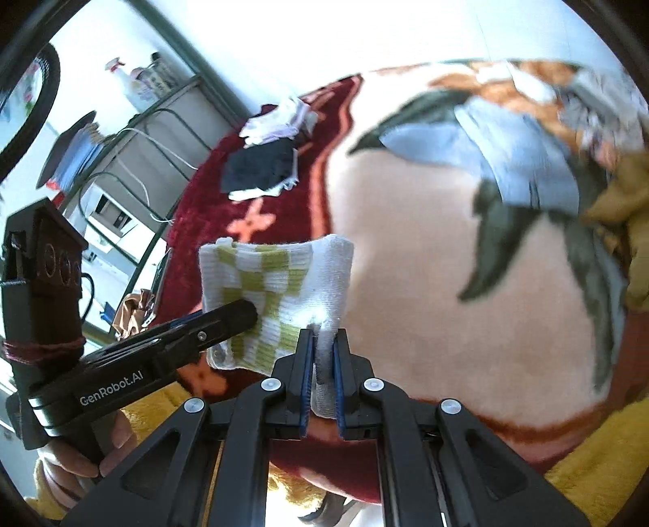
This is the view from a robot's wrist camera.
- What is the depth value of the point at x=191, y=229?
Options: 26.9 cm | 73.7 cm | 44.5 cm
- 44.5 cm
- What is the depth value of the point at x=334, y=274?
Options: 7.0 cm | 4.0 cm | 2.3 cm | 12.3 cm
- 12.3 cm
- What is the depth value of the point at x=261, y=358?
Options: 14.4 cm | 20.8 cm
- 14.4 cm
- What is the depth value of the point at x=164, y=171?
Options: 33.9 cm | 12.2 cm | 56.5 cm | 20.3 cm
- 56.5 cm
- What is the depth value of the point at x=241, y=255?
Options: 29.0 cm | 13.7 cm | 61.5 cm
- 13.7 cm
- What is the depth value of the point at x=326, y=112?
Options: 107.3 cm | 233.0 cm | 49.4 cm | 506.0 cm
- 49.4 cm
